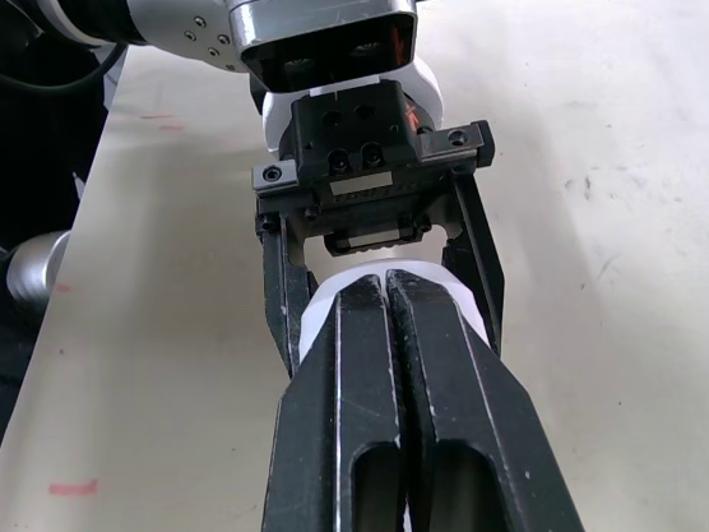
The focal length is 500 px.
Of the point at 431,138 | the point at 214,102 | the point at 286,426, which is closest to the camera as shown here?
the point at 286,426

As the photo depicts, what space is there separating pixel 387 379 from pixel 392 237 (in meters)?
0.113

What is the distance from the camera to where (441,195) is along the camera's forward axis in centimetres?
15.5

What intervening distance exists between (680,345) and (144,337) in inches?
8.73

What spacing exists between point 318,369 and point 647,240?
0.211 meters

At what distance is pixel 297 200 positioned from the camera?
0.485 feet

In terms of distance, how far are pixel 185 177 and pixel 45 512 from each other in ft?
0.529

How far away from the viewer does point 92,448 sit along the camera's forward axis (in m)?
0.191

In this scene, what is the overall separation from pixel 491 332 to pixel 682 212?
0.156 metres

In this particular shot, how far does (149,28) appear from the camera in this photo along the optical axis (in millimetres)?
216

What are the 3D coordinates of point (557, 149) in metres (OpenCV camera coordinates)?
(0.104, -0.059, 0.257)

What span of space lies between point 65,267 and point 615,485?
9.89 inches

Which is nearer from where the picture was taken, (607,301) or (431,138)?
(431,138)

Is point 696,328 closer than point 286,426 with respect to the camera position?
No

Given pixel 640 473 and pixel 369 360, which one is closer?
pixel 369 360

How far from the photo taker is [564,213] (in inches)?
9.25

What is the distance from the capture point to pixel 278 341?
13.5 cm

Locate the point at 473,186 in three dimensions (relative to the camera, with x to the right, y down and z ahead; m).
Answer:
(0.036, -0.024, 0.151)

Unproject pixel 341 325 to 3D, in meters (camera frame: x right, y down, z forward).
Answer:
(-0.002, 0.009, 0.072)

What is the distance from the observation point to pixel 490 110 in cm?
27.4

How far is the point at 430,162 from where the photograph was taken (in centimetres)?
14.4

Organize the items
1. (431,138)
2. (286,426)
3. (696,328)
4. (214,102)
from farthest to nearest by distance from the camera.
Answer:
(214,102) → (696,328) → (431,138) → (286,426)

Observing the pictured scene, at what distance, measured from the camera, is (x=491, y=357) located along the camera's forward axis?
69 mm
